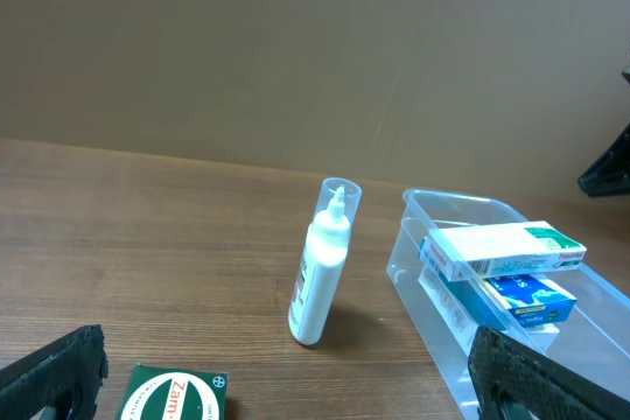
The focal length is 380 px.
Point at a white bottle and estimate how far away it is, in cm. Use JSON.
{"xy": [317, 274], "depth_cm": 27.6}
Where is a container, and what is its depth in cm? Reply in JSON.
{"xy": [428, 296], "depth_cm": 34.6}
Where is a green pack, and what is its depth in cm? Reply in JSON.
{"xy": [175, 396], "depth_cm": 22.8}
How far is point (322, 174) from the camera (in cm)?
63.4
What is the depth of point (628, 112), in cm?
66.0
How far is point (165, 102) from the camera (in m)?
0.54
